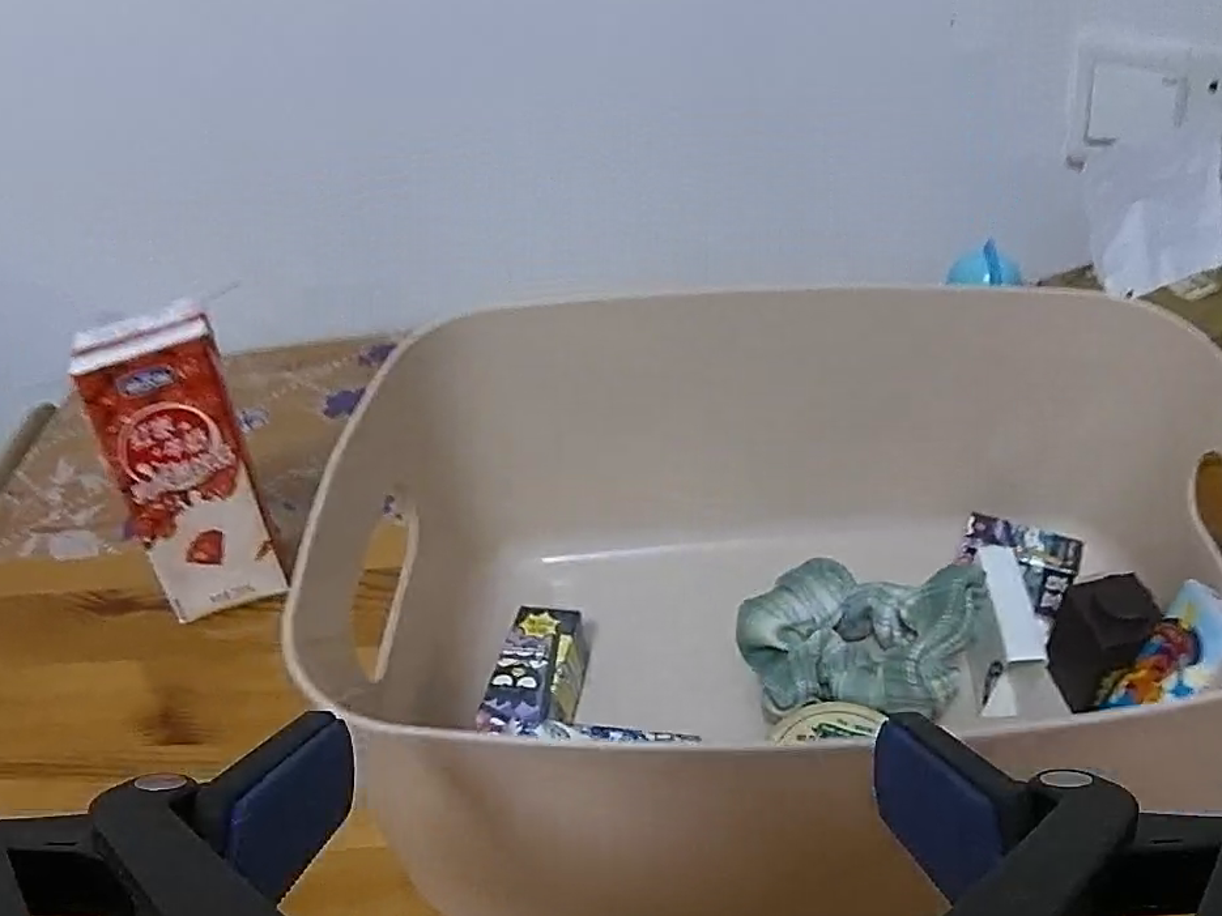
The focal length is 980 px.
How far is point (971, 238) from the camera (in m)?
0.594
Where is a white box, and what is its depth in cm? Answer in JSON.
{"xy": [1012, 643], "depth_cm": 31.7}
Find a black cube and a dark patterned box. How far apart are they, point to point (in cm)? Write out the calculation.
Black cube: at (1099, 638), depth ≈ 30.6 cm
Dark patterned box: at (539, 670), depth ≈ 33.6 cm
Difference across the image ≈ 19.4 cm
Depth difference = 33.6 - 30.6 = 3.0 cm
Total distance = sqrt(difference across the image^2 + depth difference^2) = sqrt(19.4^2 + 3.0^2) = 19.6 cm
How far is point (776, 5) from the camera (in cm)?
50.2
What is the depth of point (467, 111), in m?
0.528
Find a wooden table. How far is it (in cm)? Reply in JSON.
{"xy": [94, 685], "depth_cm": 37.2}
